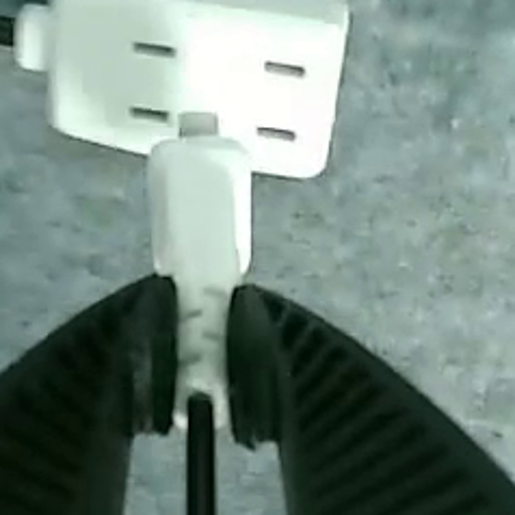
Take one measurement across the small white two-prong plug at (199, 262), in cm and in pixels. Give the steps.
Physical size ~ 4.0 cm
Edges: (199, 113), (199, 392)
Size in the image = 392 - 113 = 279 px
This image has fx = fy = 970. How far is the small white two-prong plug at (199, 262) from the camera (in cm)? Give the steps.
Depth = focal length * physical size / size in the image = 970 * 4.0 / 279 = 13.9 cm
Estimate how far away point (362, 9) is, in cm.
17.4
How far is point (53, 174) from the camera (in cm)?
18.9
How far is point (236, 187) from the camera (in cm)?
13.4
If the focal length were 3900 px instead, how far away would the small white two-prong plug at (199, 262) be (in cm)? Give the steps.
Depth = focal length * physical size / size in the image = 3900 * 4.0 / 279 = 55.9 cm
